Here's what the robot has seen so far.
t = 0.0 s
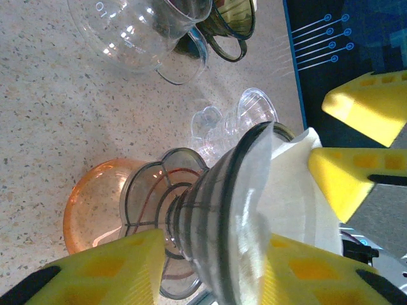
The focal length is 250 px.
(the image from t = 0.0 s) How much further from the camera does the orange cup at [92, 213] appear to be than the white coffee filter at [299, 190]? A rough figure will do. 2 in.
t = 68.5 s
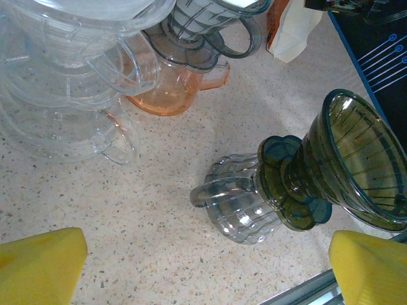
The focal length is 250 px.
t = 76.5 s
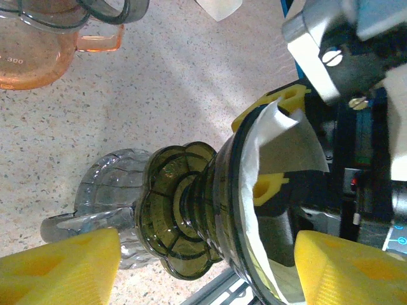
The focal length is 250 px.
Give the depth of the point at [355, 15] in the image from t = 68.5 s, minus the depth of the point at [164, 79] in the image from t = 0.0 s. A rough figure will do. 3 in.
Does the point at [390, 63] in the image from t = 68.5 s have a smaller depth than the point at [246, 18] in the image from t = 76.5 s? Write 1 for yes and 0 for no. 0
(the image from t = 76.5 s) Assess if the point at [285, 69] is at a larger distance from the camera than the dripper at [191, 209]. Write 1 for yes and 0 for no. 1
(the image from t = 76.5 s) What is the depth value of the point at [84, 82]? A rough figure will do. 9 in.
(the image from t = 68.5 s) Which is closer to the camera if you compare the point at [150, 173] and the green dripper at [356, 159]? The green dripper at [356, 159].
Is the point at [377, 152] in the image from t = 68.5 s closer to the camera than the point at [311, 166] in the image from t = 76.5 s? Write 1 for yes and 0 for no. 0
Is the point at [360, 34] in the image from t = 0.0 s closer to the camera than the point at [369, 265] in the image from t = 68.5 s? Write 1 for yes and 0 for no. 0
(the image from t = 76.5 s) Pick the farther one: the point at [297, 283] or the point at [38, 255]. The point at [297, 283].
